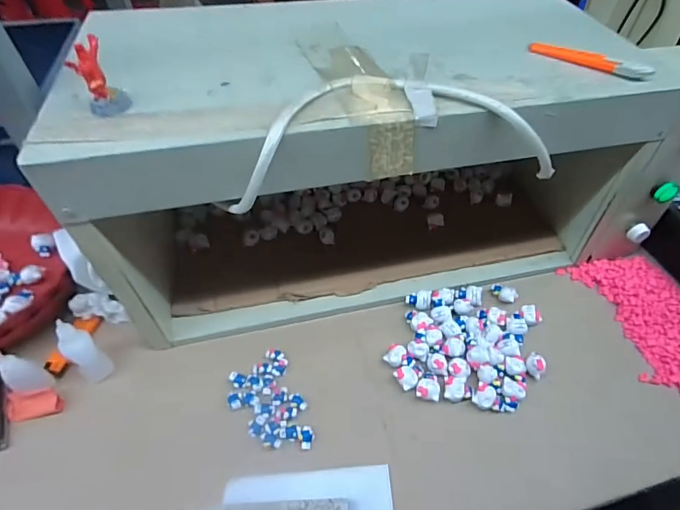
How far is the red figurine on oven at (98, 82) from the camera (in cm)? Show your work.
Endpoints: (75, 41), (115, 115)
Actual size ≈ 6.8 cm
Size in pixels = √((115 - 75)² + (115 - 41)²) = 84 px
Focal length ≈ 420 px
Depth = focal length × actual size / size in pixels = 420 × 6.8 / 84 = 34.0 cm
